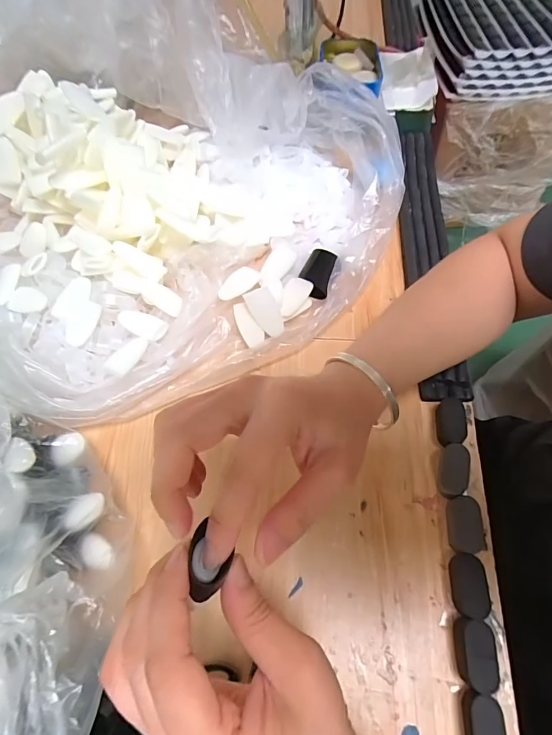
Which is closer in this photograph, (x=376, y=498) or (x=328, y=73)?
(x=376, y=498)

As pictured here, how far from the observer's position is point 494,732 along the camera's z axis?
225 millimetres

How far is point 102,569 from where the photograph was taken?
0.260m

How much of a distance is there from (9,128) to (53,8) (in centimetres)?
12.4

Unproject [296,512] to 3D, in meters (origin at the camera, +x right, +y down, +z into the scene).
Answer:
(0.009, 0.066, 0.181)

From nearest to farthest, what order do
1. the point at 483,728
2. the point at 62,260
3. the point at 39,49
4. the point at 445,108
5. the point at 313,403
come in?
the point at 313,403 → the point at 483,728 → the point at 62,260 → the point at 39,49 → the point at 445,108

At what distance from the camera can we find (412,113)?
467mm

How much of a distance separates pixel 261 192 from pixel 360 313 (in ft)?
0.571

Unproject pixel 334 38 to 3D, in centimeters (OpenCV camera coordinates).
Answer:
(6.9, -38.8, 47.1)

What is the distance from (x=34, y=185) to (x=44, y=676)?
391 millimetres

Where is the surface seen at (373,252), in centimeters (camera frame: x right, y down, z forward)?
(9.0, -10.6, 36.8)

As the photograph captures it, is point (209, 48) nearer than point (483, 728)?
No

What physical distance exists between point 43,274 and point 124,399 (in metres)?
0.145

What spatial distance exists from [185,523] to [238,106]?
418 mm

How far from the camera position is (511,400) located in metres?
0.877

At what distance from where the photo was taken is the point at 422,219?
1.378 feet

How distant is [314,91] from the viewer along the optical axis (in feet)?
1.320

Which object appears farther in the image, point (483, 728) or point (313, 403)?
point (483, 728)

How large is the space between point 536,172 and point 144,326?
1.359 metres

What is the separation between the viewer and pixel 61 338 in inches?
13.58

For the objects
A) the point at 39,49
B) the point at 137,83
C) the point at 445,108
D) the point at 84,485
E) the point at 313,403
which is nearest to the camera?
the point at 313,403

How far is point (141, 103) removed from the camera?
0.481 m

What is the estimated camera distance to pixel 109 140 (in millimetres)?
346
